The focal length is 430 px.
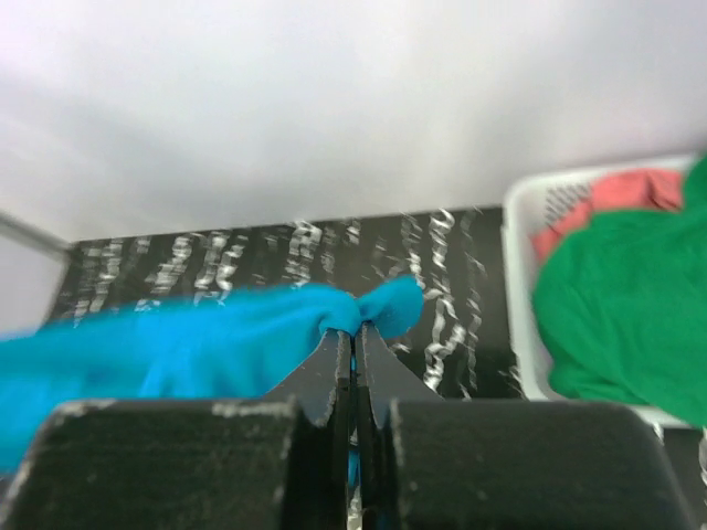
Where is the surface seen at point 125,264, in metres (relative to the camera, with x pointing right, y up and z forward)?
(-0.425, 0.010, 0.785)

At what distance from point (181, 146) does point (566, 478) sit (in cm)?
58.5

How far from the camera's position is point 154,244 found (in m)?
0.782

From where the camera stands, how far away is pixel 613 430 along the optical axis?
0.107 feet

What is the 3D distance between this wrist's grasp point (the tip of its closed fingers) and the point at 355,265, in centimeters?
49.1

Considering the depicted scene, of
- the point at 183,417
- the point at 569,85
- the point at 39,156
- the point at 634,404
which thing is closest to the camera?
the point at 183,417

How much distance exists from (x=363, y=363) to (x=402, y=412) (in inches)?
2.61

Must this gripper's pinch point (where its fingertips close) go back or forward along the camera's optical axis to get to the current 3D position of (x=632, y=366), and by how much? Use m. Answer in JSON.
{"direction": "forward", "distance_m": 0.226}

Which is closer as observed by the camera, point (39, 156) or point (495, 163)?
point (495, 163)

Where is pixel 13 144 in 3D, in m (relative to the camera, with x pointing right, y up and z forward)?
(-0.450, 0.165, 0.560)

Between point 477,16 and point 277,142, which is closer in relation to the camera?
point 477,16

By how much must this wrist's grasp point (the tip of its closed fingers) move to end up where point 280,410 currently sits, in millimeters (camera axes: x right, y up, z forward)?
(-5, 8, -114)

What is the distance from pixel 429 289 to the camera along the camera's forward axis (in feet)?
1.934

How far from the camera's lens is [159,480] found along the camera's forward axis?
31 millimetres

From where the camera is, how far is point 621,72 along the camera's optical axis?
1.273 ft

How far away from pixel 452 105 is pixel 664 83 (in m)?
0.192

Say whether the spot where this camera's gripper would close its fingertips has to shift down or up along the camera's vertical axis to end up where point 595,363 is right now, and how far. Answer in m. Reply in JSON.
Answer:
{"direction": "down", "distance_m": 0.067}

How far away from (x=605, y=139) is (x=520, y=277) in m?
0.181

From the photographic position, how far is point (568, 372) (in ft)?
1.363

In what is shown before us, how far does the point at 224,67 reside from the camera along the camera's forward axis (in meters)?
0.419

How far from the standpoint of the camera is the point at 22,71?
17.35 inches

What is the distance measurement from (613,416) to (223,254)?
732 mm

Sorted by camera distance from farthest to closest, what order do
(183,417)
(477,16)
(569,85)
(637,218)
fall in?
(637,218) → (569,85) → (477,16) → (183,417)

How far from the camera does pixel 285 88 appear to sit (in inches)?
17.32

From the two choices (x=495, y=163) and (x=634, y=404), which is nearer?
(x=634, y=404)

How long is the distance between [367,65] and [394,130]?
9.4cm

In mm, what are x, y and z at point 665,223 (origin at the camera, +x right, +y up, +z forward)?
(302, 45, 420)
